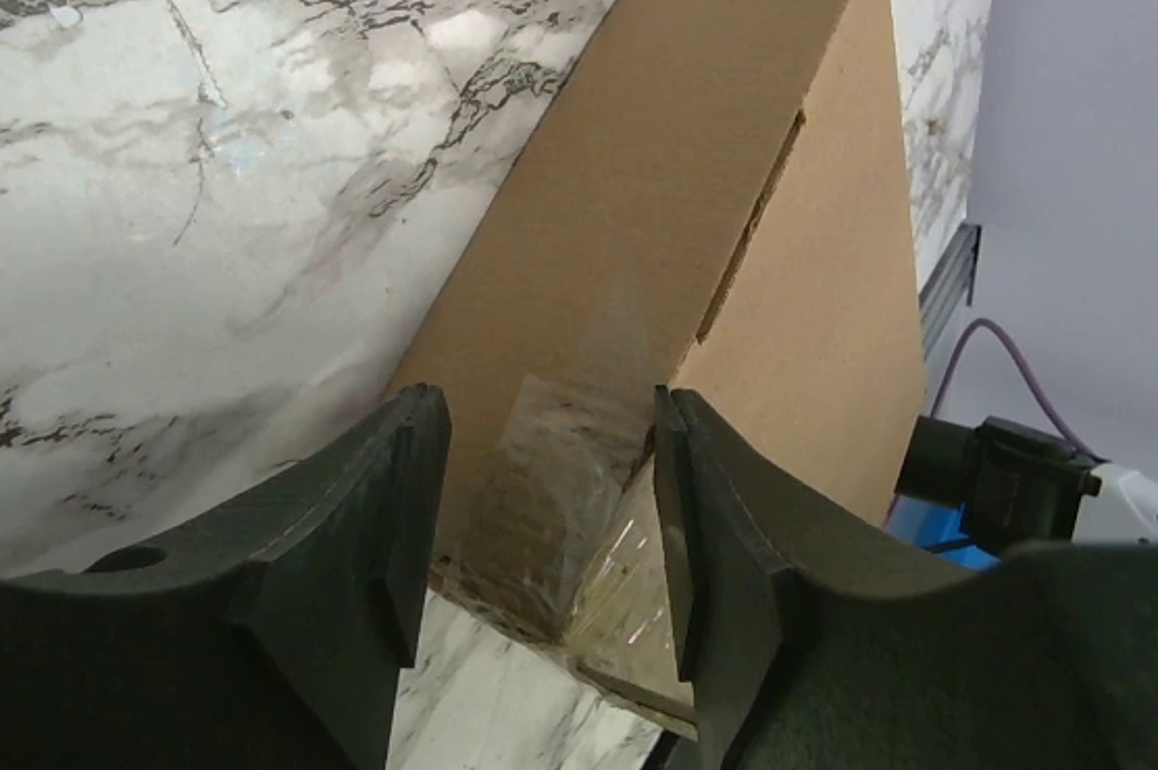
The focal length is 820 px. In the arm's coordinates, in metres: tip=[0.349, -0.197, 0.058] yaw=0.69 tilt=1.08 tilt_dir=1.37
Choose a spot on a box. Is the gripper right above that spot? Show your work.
Box: pixel (694, 229)
Spot straight below the gripper: (376, 358)
Offset right in the image ≈ 0.043 m
Offset up in the image ≈ 0.027 m
Image right, in the arm's axes = (cos(yaw), sin(yaw)) = (cos(0.69), sin(0.69)) = (0.771, 0.637)
Image up, in the arm's axes = (-sin(yaw), cos(yaw)) = (-0.637, 0.771)
Move = offset right * image right + offset up * image up = 0.043 * (0.771, 0.637) + 0.027 * (-0.637, 0.771) = (0.016, 0.048) m
Target = tip + move = (0.349, -0.197) + (0.016, 0.048) = (0.365, -0.149) m
Length of the move = sqrt(0.016^2 + 0.048^2) = 0.051 m
Lined up (within 0.02 m)? 0.051 >= 0.02, so no
